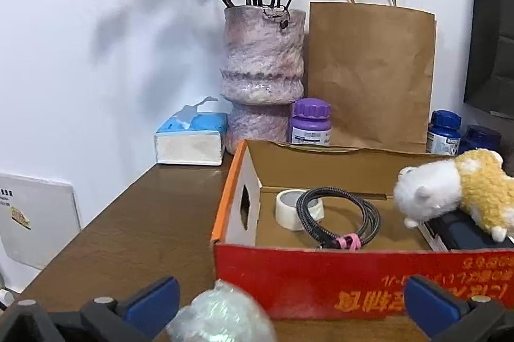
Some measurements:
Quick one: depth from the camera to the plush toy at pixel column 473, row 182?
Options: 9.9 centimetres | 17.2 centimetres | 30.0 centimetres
30.0 centimetres
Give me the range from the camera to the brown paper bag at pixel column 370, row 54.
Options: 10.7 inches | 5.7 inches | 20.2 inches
20.2 inches
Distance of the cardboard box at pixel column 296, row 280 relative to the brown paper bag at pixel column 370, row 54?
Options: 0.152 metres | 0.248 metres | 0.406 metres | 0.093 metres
0.406 metres
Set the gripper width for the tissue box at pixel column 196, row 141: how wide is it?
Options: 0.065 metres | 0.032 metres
0.065 metres
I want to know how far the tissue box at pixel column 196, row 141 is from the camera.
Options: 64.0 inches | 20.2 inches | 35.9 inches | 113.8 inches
20.2 inches
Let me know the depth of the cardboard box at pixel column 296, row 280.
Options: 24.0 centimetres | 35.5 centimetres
24.0 centimetres
